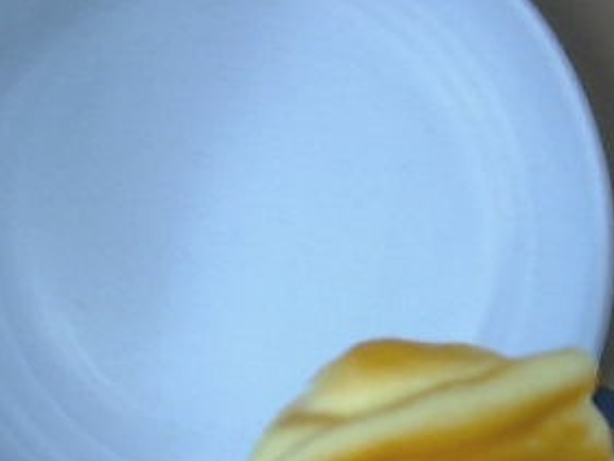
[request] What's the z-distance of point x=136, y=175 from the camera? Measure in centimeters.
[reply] 29.0 cm
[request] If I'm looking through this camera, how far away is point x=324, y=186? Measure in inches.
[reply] 11.2 in
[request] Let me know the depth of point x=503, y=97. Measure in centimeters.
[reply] 27.0 cm
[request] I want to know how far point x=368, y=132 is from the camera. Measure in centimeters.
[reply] 28.2 cm
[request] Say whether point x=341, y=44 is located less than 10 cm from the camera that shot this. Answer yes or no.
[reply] No
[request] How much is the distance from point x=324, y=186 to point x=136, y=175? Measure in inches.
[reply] 2.1 in
